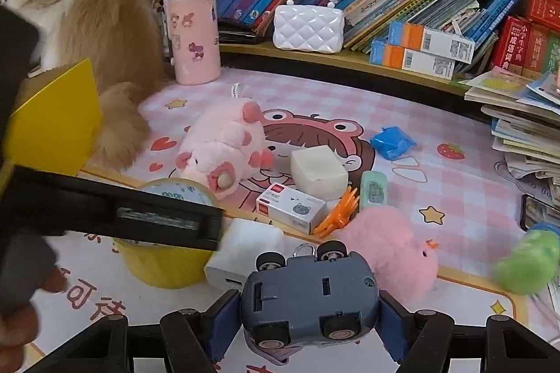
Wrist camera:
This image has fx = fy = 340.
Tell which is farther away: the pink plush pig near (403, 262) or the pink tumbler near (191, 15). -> The pink tumbler.
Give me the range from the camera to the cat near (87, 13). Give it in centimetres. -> Roughly 39.9 cm.
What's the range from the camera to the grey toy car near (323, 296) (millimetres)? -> Roughly 122 mm.
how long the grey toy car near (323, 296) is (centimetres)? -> Roughly 5.2 cm.
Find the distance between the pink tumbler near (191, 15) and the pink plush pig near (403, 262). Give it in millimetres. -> Roughly 497 mm.
